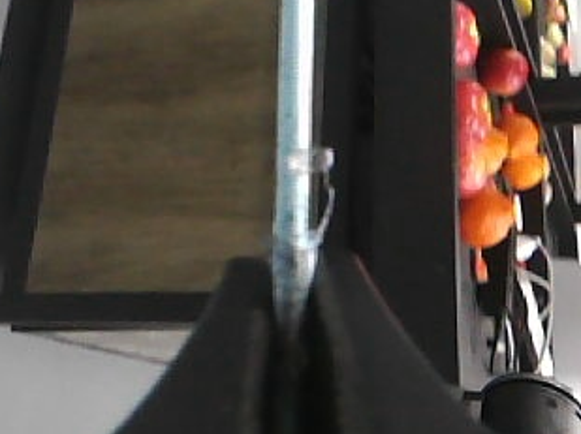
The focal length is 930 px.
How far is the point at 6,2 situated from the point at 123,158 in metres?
0.367

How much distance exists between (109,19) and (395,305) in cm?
64.2

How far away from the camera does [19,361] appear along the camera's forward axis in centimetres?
162.5

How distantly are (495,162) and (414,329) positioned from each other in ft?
1.277

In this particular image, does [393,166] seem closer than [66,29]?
Yes

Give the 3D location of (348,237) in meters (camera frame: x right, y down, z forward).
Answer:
(0.073, 0.026, 1.179)

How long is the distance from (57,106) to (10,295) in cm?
28.3

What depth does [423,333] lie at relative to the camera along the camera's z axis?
1.075m

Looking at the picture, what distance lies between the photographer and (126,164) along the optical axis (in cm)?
132.4

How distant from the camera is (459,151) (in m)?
1.204

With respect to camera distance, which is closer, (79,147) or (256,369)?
(256,369)

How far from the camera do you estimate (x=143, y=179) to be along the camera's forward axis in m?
1.308

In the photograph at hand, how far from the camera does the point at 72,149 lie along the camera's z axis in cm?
136.6

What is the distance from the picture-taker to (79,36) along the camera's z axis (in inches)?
55.49

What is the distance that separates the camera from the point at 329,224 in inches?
43.28

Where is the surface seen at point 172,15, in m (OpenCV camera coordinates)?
(-0.177, -0.298, 1.358)

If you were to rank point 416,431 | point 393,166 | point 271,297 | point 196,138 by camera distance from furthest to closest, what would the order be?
point 196,138 → point 393,166 → point 271,297 → point 416,431

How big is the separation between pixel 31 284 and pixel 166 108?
0.312 metres

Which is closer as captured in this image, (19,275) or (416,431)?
(416,431)

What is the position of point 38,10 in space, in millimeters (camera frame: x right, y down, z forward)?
(-419, -341, 1514)

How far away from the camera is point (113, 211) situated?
1314mm

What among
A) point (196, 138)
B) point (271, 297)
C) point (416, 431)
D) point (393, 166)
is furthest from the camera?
point (196, 138)
